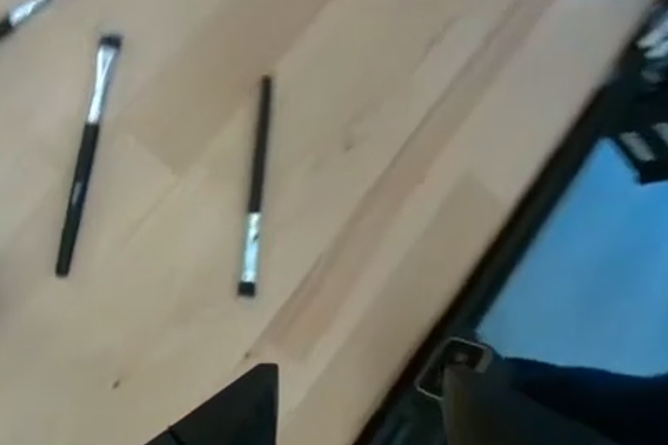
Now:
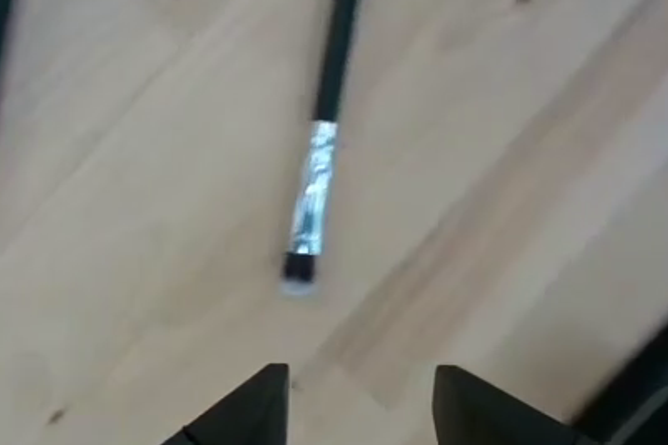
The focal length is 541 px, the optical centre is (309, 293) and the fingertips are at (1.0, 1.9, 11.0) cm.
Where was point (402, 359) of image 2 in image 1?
[306, 335]
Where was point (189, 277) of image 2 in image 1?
[188, 298]
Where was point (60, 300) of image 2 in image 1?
[118, 317]
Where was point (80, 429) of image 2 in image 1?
[133, 391]
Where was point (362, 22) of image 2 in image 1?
[269, 164]
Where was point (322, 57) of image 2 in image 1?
[250, 182]
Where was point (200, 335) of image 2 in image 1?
[196, 330]
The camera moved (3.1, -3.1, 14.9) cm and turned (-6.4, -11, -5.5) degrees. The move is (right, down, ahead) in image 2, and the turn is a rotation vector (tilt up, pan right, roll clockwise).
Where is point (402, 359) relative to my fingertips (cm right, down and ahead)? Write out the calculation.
Same point in image 1: (306, 335)
Lens distortion: small
Without the rotation = (306, 335) rotated by (6.4, 11, 5.5) degrees = (410, 279)
Shift in y = 279 - 359 = -80 px
Pixels from centre = 279 - 293 = -14 px
Depth = (focal length × move down - pixels from centre × move ahead) / shift = (541 × (-3.1) - (-14) × 14.9) / (-80) = (-1677.1 - (-208.6)) / (-80) = -1468.5 / (-80) = 18.4 cm
Right of the camera = (x - centre x) × depth / focal length = (402 - 309) × 18.4 / 541 = 3.2 cm
Down from the camera = (y - centre y) × depth / focal length = (359 - 293) × 18.4 / 541 = 2.2 cm
From the fingertips = (right, down, depth) - fingertips = (3.2, 2.2, 18.4) - (1.0, 1.9, 11.0) = (2.2, 0.3, 7.4) cm
Would the fingertips close on that exact spot? no
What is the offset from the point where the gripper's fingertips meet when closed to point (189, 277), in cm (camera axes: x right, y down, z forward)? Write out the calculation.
Same point in image 1: (188, 298)
Lens distortion: small
Without the rotation = (188, 298) rotated by (6.4, 11, 5.5) degrees = (296, 231)
Shift in x = 296 - 189 = 107 px
Pixels from centre = 296 - 309 = -13 px
Depth = (focal length × move right - pixels from centre × move ahead) / shift = (541 × 3.1 - (-13) × 14.9) / 107 = (1677.1 - (-193.7)) / 107 = 1870.8 / 107 = 17.5 cm
Right of the camera = (x - centre x) × depth / focal length = (189 - 309) × 17.5 / 541 = -3.9 cm
Down from the camera = (y - centre y) × depth / focal length = (277 - 293) × 17.5 / 541 = -0.5 cm
From the fingertips = (right, down, depth) - fingertips = (-3.9, -0.5, 17.5) - (1.0, 1.9, 11.0) = (-4.9, -2.4, 6.5) cm
Would the fingertips close on that exact spot? no
